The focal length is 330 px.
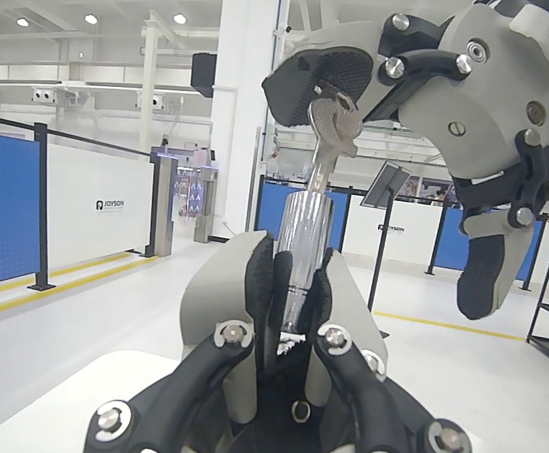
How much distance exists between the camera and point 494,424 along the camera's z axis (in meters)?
1.458

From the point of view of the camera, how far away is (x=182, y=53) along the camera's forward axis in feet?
18.185

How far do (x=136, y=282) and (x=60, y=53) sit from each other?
15.374ft

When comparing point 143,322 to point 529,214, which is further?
point 143,322

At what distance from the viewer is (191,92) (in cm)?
547.3

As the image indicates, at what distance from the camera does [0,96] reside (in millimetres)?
5212

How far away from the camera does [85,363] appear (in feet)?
4.980

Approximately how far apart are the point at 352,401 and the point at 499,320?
376.8 cm

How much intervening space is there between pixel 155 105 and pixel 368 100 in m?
6.076

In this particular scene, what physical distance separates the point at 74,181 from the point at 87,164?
0.670 ft

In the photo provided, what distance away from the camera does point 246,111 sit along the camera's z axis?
476.0 cm

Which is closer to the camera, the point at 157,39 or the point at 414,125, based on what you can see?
the point at 414,125

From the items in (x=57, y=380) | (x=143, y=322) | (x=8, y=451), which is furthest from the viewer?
(x=143, y=322)

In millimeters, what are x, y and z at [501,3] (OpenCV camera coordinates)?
(110, -109, 162)

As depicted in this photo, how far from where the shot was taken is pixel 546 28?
0.481ft

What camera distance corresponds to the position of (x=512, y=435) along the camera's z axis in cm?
138.7

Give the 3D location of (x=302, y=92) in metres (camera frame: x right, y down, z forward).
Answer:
(0.011, -0.053, 0.135)

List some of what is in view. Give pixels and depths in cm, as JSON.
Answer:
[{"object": "inserted key", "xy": [335, 122], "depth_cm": 13.3}, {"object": "lock", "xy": [305, 236], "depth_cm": 11.9}]
